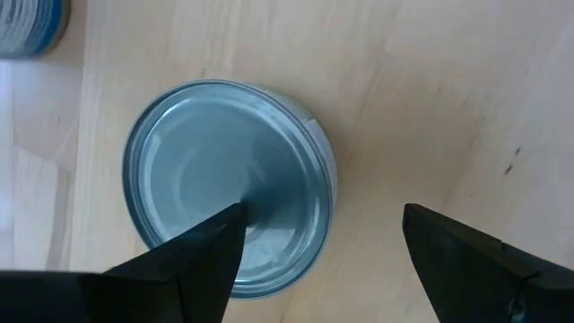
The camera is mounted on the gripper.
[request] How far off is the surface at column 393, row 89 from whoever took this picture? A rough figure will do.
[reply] 11 centimeters
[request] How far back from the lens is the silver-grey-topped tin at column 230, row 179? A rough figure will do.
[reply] 10 centimeters
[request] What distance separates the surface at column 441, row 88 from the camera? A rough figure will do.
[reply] 11 centimeters
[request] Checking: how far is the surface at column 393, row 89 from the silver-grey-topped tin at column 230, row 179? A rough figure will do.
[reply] 7 centimeters
